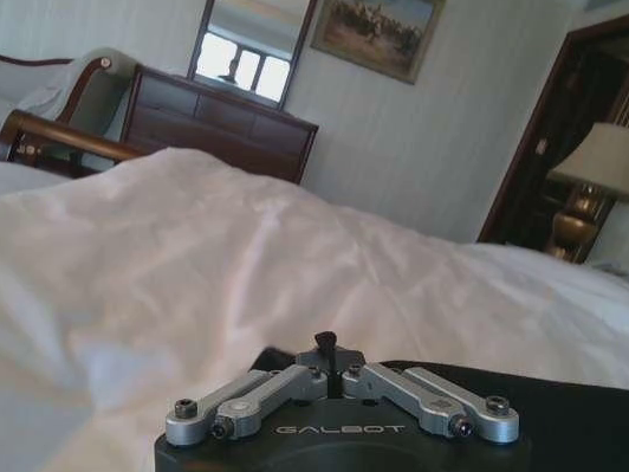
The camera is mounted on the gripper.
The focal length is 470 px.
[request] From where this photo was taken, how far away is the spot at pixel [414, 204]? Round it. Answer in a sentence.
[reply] The spot at pixel [414, 204] lies at roughly 3.7 m from the camera.
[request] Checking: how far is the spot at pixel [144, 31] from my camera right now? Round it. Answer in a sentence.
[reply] From the look of it, the spot at pixel [144, 31] is 3.2 m from the camera.
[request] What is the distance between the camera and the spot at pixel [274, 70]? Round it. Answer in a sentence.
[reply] The estimated depth of the spot at pixel [274, 70] from the camera is 3.3 m.
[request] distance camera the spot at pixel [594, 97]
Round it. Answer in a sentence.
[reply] The spot at pixel [594, 97] is at a depth of 3.4 m.
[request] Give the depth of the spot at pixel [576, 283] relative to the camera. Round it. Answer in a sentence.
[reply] Along the camera's viewing axis, the spot at pixel [576, 283] is 1.2 m out.
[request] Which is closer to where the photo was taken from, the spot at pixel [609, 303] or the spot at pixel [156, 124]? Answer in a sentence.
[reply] Comparing how far the spot at pixel [609, 303] and the spot at pixel [156, 124] are from the camera, the nearer is the spot at pixel [609, 303].
